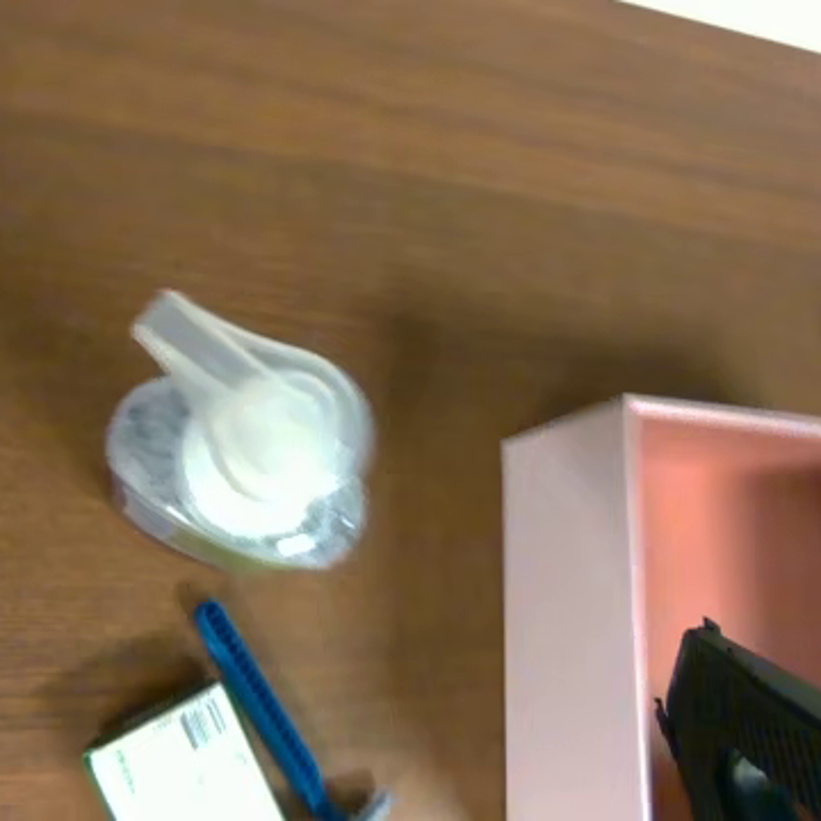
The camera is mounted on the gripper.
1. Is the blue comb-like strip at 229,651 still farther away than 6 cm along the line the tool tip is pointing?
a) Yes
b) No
a) Yes
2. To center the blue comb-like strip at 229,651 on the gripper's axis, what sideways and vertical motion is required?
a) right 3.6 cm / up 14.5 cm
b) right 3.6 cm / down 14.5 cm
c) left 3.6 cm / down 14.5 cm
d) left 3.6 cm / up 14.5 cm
c) left 3.6 cm / down 14.5 cm
